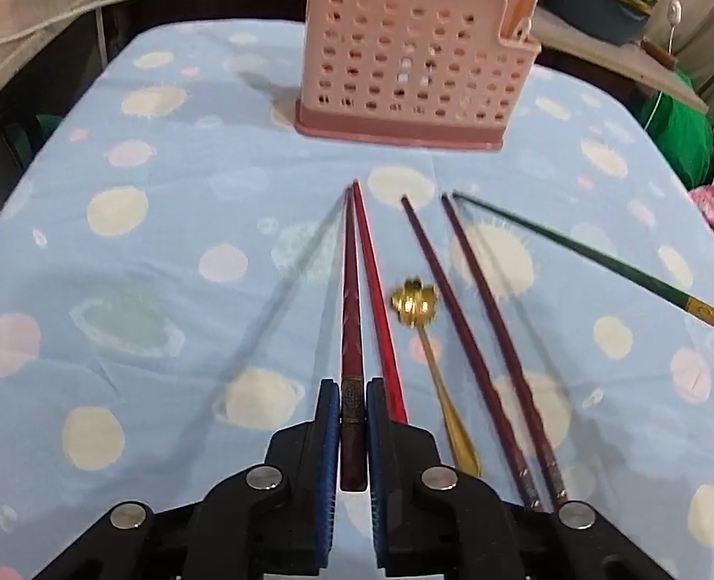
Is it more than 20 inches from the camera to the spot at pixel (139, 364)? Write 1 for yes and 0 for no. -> 0
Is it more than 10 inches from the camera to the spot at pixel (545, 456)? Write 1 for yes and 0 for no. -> 0
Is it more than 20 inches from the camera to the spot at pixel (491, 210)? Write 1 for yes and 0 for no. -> 0
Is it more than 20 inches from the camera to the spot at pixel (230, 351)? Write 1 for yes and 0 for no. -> 0
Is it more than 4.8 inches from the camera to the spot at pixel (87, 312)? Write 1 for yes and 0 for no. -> 1
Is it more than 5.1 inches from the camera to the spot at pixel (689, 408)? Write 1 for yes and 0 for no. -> 1
